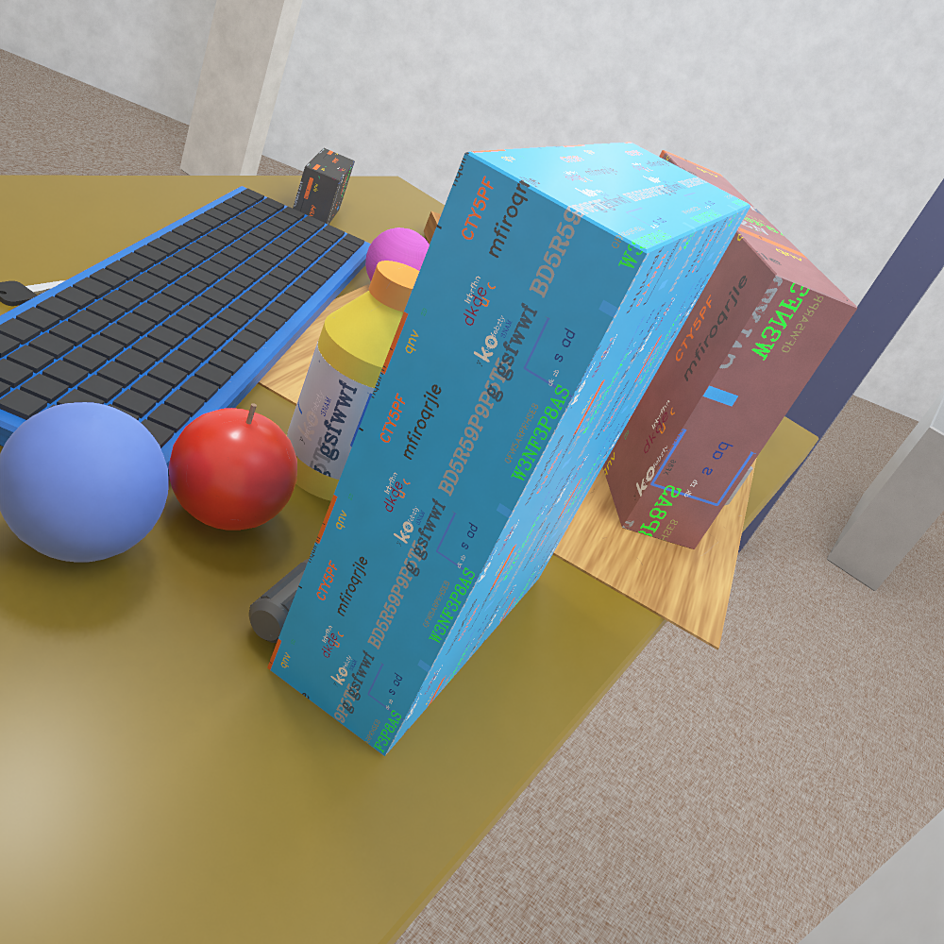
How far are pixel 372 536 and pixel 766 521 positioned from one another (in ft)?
7.254

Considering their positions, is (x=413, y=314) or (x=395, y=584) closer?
(x=413, y=314)

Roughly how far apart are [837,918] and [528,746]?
0.804 meters

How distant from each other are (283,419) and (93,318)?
0.395 ft

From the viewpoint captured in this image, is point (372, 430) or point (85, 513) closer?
point (372, 430)

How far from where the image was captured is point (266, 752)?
0.340 m

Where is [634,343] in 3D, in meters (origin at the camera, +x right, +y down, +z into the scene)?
(0.059, -0.046, 0.319)

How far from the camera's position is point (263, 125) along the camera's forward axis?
8.626 feet

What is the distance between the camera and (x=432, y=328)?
284mm

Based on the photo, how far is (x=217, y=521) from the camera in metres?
0.411

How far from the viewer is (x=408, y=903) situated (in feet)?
1.024

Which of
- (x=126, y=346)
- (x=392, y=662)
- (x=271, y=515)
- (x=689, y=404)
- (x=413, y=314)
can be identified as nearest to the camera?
(x=413, y=314)

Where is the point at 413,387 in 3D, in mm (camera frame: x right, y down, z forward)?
(-19, -28, 294)

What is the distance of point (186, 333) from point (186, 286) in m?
0.064

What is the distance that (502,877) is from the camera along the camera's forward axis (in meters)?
1.180

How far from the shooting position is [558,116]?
312.7 centimetres

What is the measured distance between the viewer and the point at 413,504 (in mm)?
310
